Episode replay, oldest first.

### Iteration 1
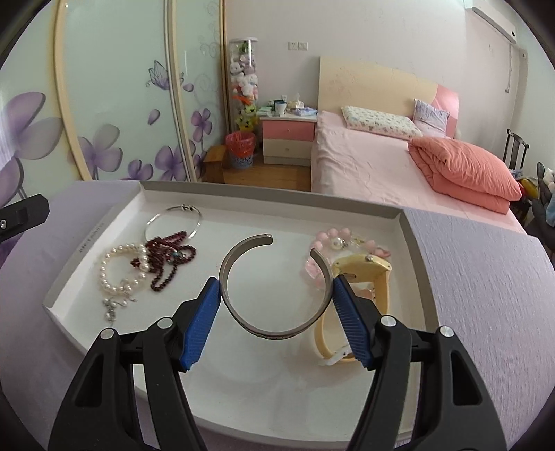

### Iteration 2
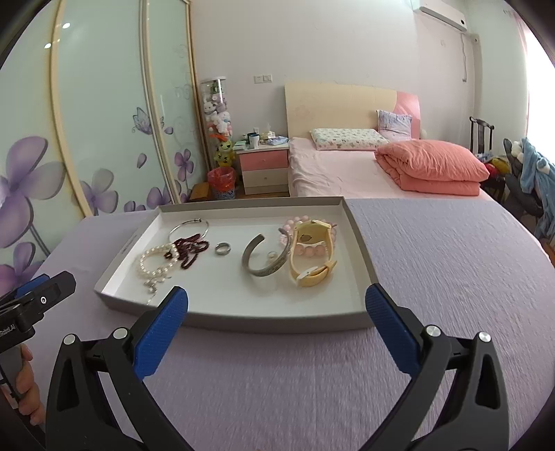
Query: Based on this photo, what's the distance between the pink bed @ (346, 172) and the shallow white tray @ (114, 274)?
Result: Roughly 1296mm
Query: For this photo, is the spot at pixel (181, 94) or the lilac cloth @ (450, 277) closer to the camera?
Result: The lilac cloth @ (450, 277)
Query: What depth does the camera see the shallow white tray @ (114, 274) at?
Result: Roughly 230mm
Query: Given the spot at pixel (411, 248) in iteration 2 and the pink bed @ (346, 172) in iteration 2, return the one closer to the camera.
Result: The spot at pixel (411, 248) in iteration 2
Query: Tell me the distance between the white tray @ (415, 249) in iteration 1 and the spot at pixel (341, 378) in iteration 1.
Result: Roughly 125mm
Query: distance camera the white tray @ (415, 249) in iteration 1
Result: Roughly 164mm
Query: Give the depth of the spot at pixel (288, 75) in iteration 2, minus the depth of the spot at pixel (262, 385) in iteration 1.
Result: 1622mm
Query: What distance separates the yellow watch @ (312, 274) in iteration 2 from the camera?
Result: Roughly 220mm
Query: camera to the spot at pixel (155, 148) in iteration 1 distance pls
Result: Roughly 1052mm
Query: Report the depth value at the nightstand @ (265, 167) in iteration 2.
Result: Roughly 1926mm
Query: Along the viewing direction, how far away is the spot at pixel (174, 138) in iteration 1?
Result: Roughly 1219mm
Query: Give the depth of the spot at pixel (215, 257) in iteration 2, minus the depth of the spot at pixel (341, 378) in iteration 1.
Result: 165mm
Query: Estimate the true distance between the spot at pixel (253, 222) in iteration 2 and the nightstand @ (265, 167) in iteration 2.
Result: Roughly 1678mm
